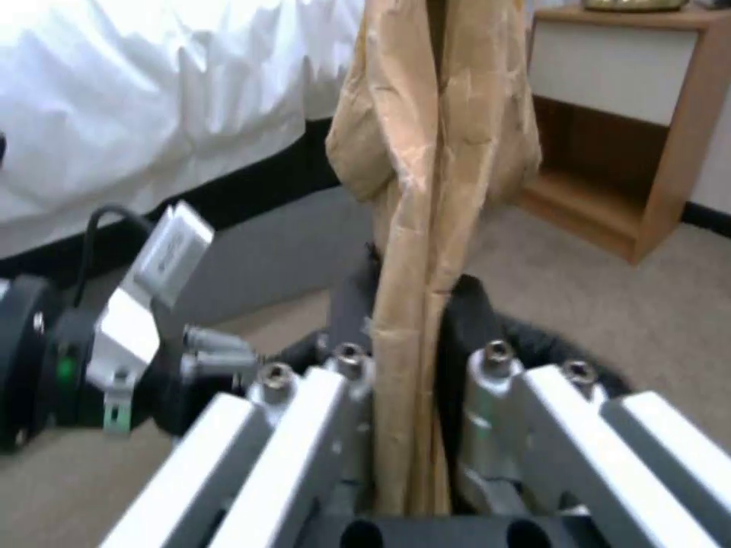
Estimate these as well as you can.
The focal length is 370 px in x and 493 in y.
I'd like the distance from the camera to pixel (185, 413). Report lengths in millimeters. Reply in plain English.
Relative to the camera, pixel (185, 413) sits at a depth of 198 millimeters.
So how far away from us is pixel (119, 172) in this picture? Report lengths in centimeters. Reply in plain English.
From where the picture was taken, pixel (119, 172) is about 56.5 centimeters away.
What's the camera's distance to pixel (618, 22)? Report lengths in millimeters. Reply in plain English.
From where the picture was taken, pixel (618, 22) is about 865 millimeters away.
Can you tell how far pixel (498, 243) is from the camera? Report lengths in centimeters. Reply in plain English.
Pixel (498, 243) appears at a camera distance of 106.7 centimeters.
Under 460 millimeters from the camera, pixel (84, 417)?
Yes.
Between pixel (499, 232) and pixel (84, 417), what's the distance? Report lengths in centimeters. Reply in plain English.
The 3D distance between pixel (499, 232) and pixel (84, 417) comes to 107.5 centimeters.
